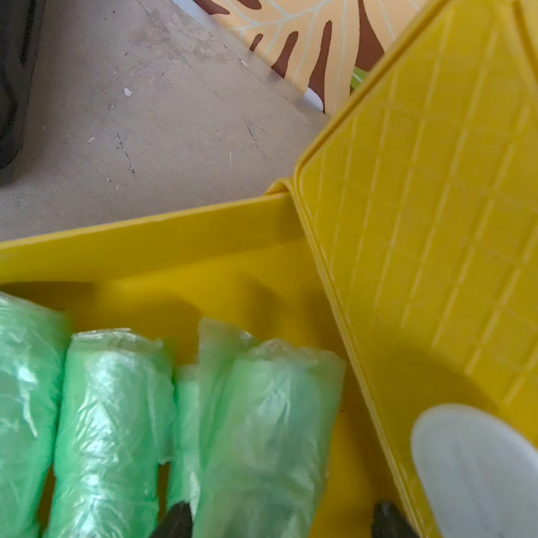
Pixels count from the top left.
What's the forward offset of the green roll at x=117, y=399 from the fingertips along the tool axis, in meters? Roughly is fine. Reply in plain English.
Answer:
Depth-wise, along the approach, the green roll at x=117, y=399 lies in front of the fingers by 0.04 meters.
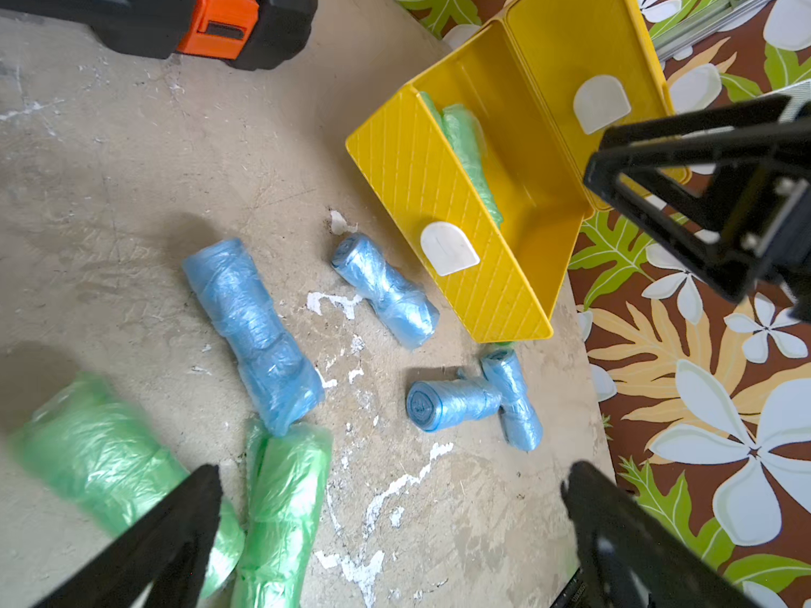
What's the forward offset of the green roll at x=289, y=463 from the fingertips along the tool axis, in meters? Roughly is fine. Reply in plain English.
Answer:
Depth-wise, along the approach, the green roll at x=289, y=463 lies in front of the fingers by 0.08 meters.
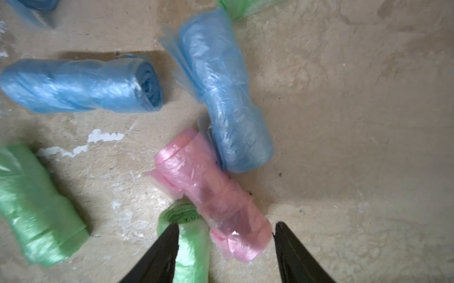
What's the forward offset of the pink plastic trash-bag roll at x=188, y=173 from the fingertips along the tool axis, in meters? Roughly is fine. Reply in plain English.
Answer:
Depth-wise, along the approach, the pink plastic trash-bag roll at x=188, y=173 lies in front of the fingers by 0.03 meters.
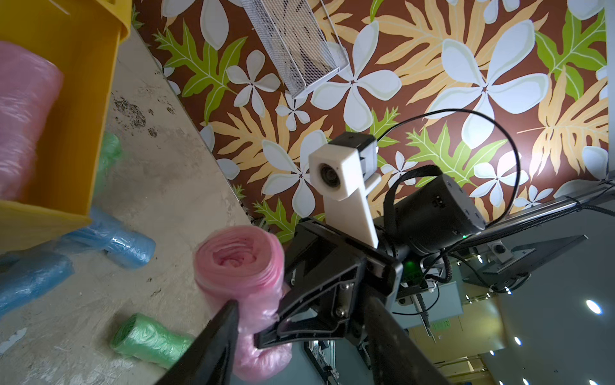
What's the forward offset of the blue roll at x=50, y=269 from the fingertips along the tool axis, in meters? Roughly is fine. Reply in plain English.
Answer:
Depth-wise, along the approach, the blue roll at x=50, y=269 lies in front of the fingers by 0.09 meters.
